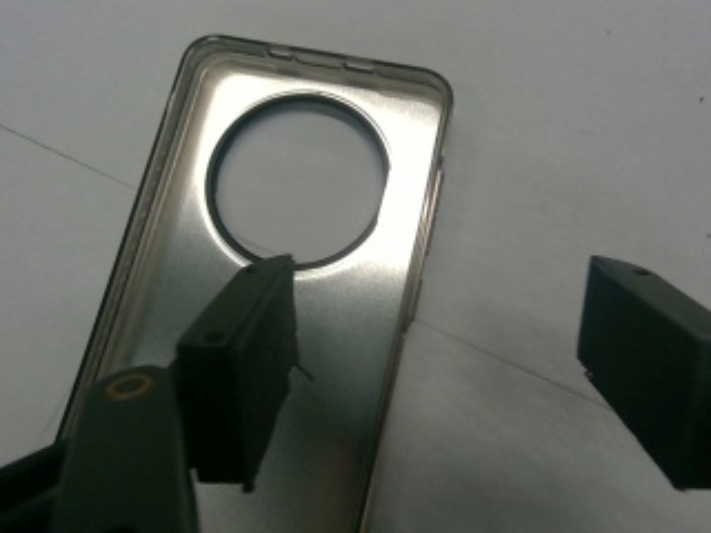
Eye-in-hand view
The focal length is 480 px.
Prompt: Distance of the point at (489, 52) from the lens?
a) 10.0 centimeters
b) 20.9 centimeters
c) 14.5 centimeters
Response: c

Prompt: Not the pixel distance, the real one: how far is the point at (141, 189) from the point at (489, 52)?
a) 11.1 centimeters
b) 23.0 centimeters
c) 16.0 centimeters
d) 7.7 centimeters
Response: a

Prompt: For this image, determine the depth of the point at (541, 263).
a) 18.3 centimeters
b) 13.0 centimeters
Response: b

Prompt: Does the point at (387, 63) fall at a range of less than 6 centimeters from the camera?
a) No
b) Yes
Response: a

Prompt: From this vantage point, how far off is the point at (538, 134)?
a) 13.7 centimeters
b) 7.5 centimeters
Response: a

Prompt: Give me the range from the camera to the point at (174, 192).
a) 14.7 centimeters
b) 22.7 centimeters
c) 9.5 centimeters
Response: a

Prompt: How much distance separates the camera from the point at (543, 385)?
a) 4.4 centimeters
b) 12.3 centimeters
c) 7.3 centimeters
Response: b

